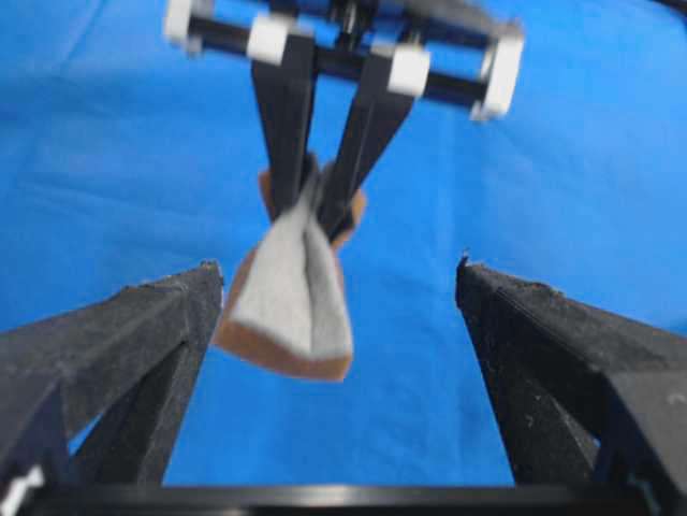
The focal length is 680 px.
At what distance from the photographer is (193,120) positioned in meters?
0.438

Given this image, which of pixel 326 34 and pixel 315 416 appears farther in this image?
pixel 326 34

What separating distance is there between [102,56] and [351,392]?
279mm

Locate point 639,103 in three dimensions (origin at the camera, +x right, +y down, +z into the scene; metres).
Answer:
(0.237, -0.115, 0.524)

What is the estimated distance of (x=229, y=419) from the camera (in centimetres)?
33.9

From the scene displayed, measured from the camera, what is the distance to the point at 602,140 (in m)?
0.493

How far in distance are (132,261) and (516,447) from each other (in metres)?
0.289

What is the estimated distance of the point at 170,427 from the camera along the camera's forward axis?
0.134 meters

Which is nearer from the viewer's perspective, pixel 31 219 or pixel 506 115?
pixel 31 219

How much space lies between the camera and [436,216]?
42.8 centimetres

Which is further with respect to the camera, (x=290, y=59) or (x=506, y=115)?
(x=506, y=115)

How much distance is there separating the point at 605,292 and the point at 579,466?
0.320m

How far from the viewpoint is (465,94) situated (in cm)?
24.1

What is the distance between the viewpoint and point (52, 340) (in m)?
0.107

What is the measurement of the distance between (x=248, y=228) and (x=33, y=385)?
0.311m

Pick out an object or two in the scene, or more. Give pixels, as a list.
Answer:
- sponge (284, 305)

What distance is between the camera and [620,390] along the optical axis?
0.293ft

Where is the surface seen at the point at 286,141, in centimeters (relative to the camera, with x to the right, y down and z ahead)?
(-1.5, -3.7, 22.9)
